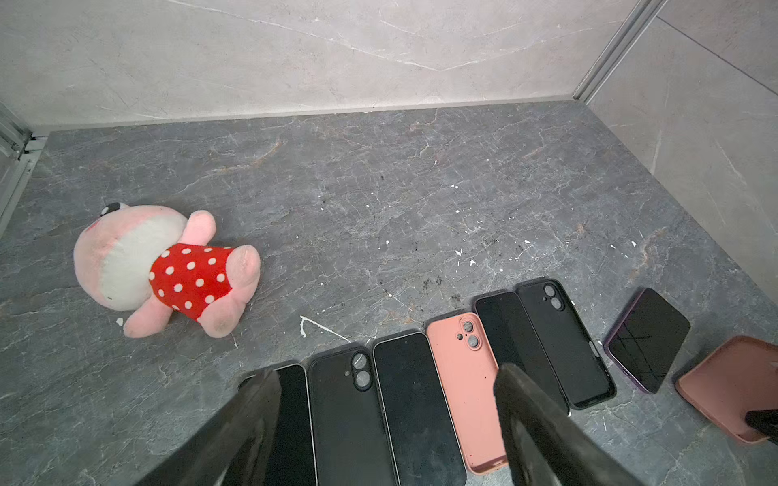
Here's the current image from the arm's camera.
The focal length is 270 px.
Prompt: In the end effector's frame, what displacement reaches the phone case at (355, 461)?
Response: In the end effector's own frame, reaching the phone case at (355, 461) takes a move of 33 millimeters left, 229 millimeters down and 85 millimeters forward.

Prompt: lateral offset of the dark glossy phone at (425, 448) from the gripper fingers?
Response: Measured left/right from the fingertips, the dark glossy phone at (425, 448) sits 39 millimeters right.

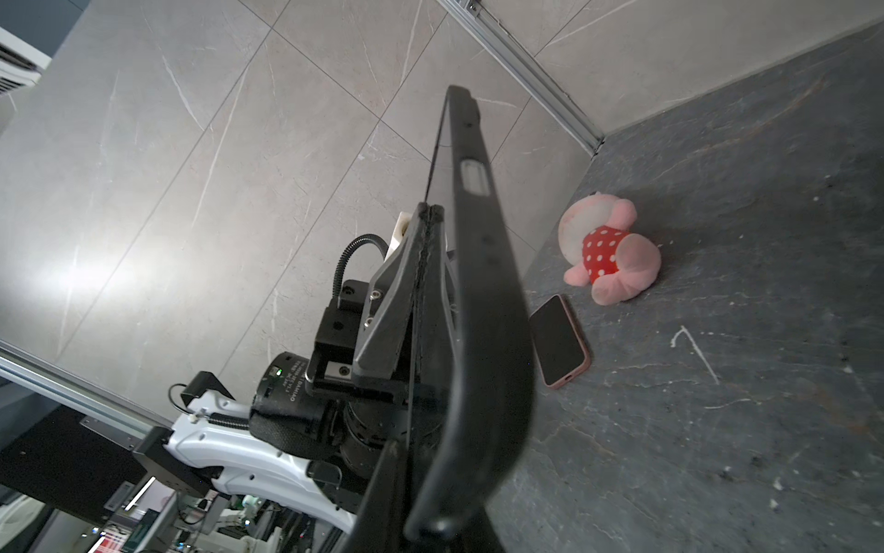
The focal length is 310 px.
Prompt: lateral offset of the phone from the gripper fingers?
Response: Measured left/right from the fingertips, the phone sits 194 millimeters right.

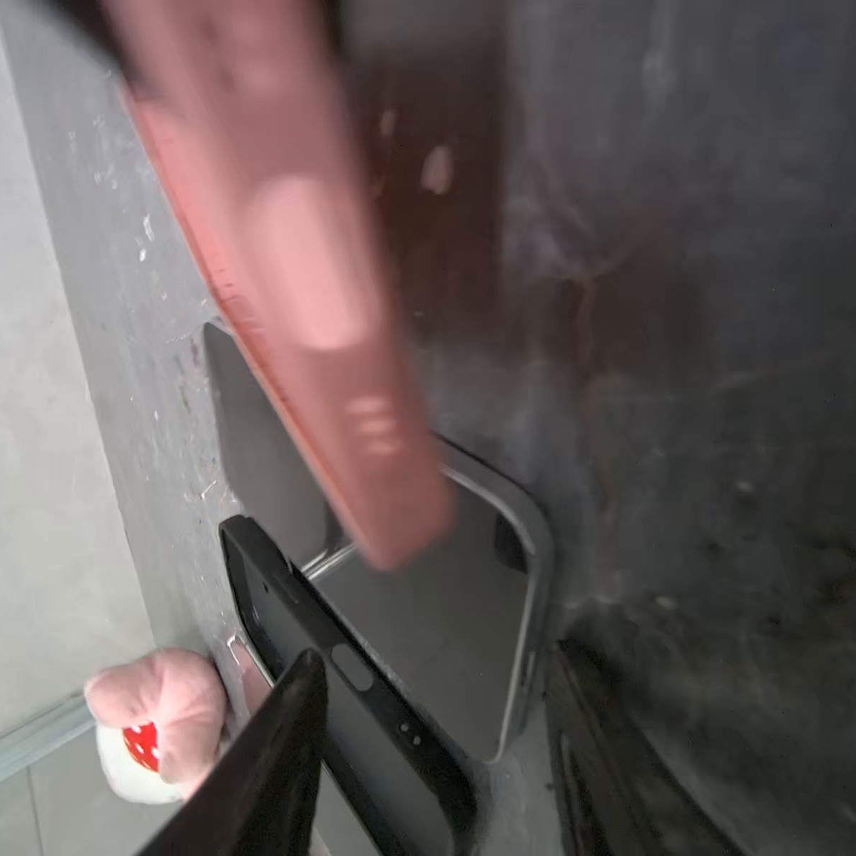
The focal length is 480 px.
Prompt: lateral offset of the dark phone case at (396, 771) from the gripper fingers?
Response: Measured left/right from the fingertips, the dark phone case sits 13 millimeters left.

